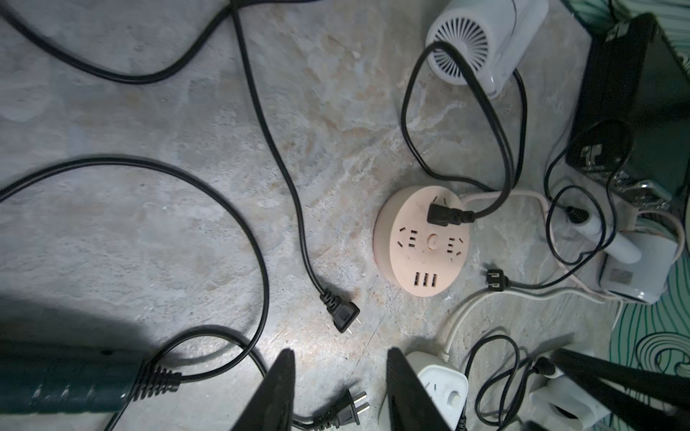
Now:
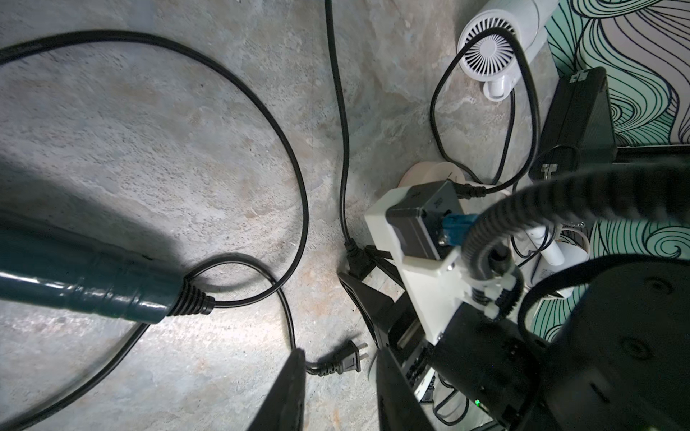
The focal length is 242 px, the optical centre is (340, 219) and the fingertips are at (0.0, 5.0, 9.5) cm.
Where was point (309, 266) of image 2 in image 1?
[285, 323]
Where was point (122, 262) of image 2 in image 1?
[79, 363]
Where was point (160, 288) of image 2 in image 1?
[115, 381]
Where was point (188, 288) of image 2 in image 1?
[149, 372]
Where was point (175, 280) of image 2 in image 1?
[132, 369]
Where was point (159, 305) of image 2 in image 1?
[116, 397]
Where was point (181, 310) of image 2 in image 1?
[145, 394]
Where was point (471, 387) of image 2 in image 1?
out of view
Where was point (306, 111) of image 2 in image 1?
[252, 176]
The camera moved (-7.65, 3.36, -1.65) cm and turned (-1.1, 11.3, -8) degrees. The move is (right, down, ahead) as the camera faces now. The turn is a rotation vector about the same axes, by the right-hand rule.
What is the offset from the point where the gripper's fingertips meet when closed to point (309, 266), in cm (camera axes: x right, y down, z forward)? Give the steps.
In image 1: (285, 323)
Lens distortion: small
Corrected for the turn = (285, 323) rotated by (1.1, -11.3, 8) degrees = (217, 312)
Disparity in x = 217 - 309 = -92 px
Pixels from centre = 217 - 340 = -123 px
Depth = (focal length * move right - pixels from centre * move ahead) / disparity = (242 * (-7.65) - (-123) * (-1.65)) / (-92) = (-1851.3 - 202.95) / (-92) = -2054.25 / (-92) = 22.3 cm
Right of the camera ≈ -2.8 cm
Down from the camera ≈ 4.0 cm
From the fingertips = (right, down, depth) - fingertips = (-2.8, 4.0, 22.3) - (0.0, 5.0, 9.5) = (-2.8, -1.0, 12.8) cm
If I closed now, would that point be between the fingertips? no
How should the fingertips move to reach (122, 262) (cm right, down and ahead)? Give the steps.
In image 1: (79, 363)
Lens distortion: small
Corrected for the turn = (79, 363) rotated by (1.1, -11.3, 8) degrees = (-75, 347)
Disparity in x = -75 - 122 = -197 px
Pixels from centre = -75 - 340 = -415 px
Depth = (focal length * move right - pixels from centre * move ahead) / disparity = (242 * (-7.65) - (-415) * (-1.65)) / (-197) = (-1851.3 - 684.75) / (-197) = -2536.05 / (-197) = 12.9 cm
Right of the camera ≈ -11.6 cm
Down from the camera ≈ 2.1 cm
From the fingertips = (right, down, depth) - fingertips = (-11.6, 2.1, 12.9) - (0.0, 5.0, 9.5) = (-11.6, -2.9, 3.4) cm
If I closed now, would that point be between the fingertips? no
